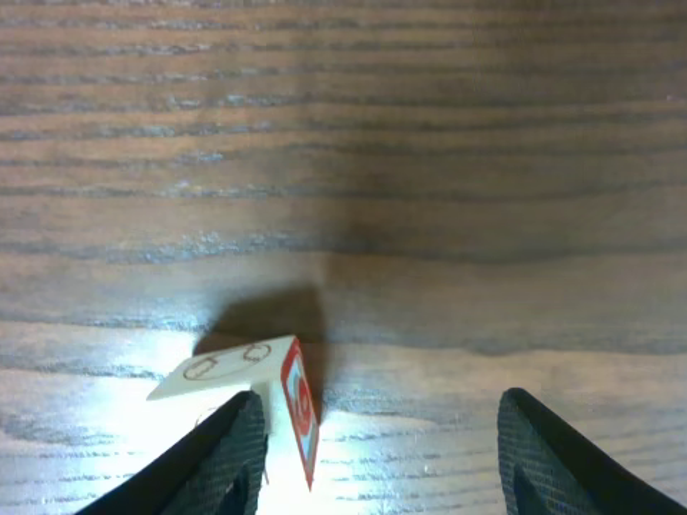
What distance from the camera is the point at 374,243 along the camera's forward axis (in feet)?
0.409

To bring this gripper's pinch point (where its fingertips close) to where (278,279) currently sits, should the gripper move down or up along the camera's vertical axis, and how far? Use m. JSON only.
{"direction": "up", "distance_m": 0.028}

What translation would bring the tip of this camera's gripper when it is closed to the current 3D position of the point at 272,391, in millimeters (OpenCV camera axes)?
(-22, -5, 8)

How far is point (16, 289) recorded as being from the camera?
0.128 meters

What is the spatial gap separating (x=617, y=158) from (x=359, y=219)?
0.236 ft

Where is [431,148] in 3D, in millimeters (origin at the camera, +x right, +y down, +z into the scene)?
(23, -29, 121)

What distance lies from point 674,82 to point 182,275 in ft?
0.465

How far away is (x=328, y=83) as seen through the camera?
12.0cm

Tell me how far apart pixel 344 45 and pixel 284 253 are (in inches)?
2.21

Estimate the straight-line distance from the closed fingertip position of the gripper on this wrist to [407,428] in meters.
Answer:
0.040

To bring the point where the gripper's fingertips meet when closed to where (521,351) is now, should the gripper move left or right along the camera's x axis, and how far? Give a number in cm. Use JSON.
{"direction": "right", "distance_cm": 4.4}

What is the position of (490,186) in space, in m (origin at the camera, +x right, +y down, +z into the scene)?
(0.039, -0.019, 0.122)

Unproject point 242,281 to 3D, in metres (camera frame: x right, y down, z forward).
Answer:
(-0.027, 0.006, 0.127)

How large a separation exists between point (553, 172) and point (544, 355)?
2.01 inches

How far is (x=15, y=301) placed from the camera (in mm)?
129

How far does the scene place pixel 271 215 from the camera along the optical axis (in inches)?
4.89

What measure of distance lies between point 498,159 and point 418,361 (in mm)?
59

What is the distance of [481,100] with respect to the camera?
0.119 m

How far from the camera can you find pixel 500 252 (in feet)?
0.407

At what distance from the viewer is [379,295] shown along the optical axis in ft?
0.414

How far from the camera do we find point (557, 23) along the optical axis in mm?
116

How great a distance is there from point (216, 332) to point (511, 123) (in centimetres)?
9.7
